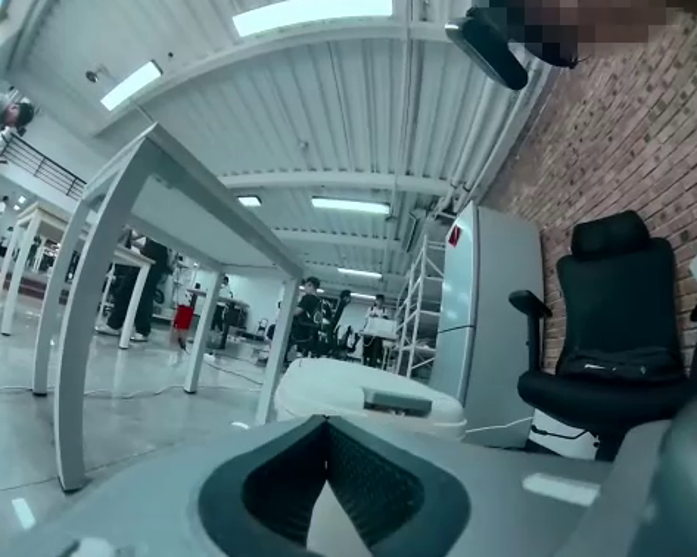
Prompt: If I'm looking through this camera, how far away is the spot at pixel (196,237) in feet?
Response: 2.6

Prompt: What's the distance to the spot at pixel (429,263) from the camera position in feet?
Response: 8.6

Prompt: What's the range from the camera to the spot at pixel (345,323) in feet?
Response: 16.2

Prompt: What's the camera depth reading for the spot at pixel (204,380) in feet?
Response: 3.8

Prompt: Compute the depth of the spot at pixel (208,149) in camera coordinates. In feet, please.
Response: 9.4

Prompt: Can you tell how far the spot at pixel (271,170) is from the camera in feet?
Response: 10.7

